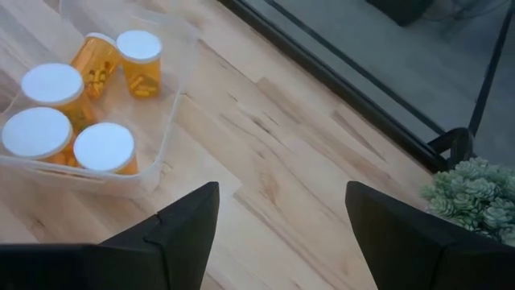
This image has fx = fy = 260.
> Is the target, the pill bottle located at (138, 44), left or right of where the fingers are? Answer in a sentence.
The answer is left.
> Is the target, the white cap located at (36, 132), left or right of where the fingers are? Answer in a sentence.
The answer is left.
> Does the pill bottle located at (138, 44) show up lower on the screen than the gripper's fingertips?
No.
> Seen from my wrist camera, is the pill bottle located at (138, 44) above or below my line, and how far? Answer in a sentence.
Moving 6.0 cm up aligns it.
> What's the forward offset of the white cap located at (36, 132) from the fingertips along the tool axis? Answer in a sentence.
It's 10.1 cm.
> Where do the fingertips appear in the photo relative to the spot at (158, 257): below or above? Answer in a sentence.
In the photo, the fingertips are above the spot at (158, 257).
